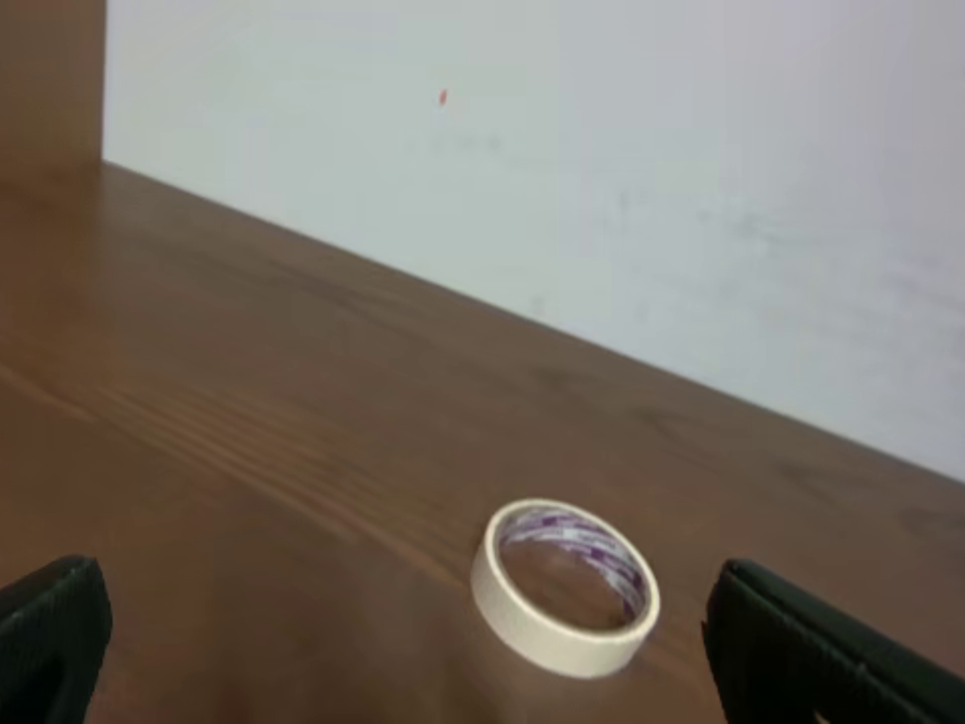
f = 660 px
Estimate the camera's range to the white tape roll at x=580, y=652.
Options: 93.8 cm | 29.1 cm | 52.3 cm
29.1 cm
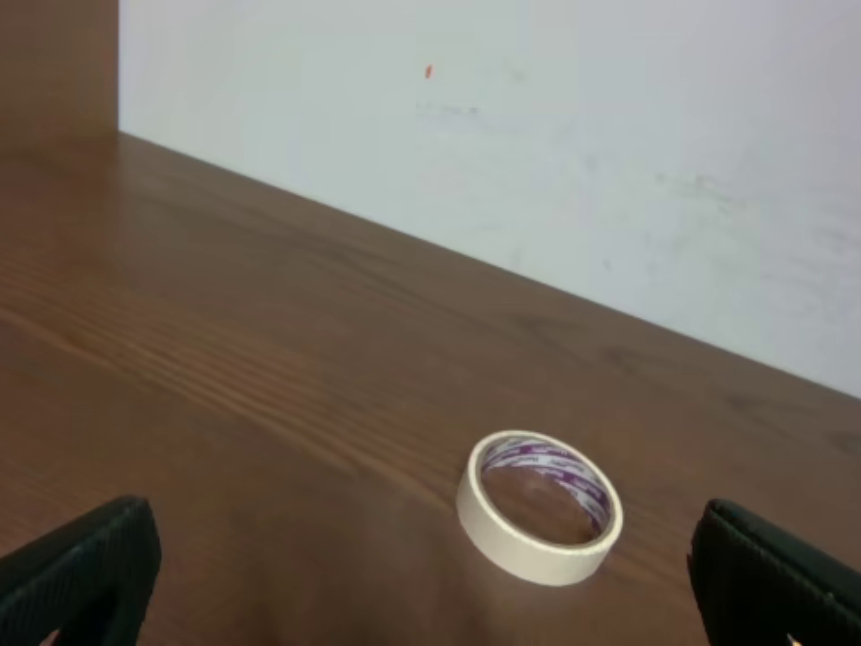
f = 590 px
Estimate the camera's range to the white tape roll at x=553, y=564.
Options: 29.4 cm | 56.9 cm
29.4 cm
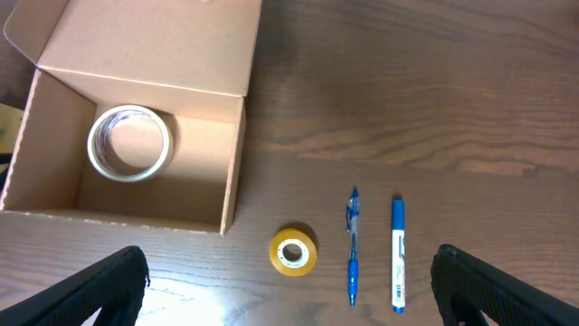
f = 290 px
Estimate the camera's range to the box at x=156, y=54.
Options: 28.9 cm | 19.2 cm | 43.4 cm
28.9 cm
